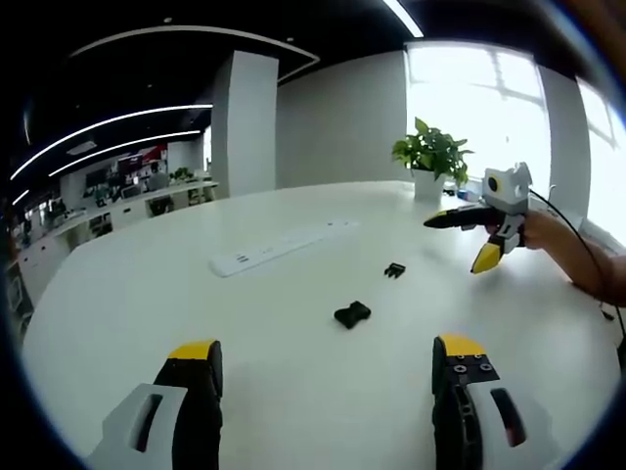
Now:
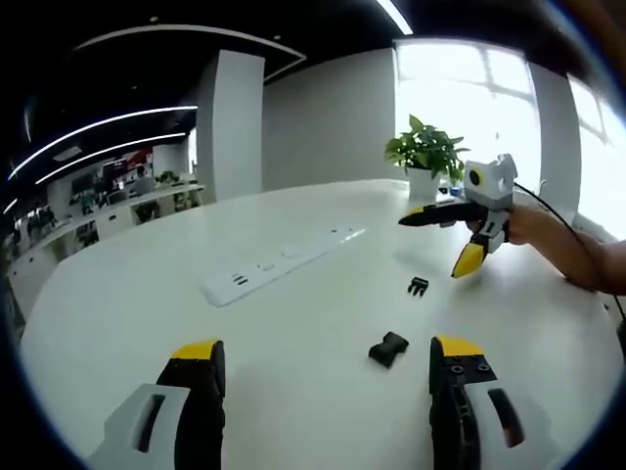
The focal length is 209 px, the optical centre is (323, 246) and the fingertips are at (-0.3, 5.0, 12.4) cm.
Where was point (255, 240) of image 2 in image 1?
[261, 228]
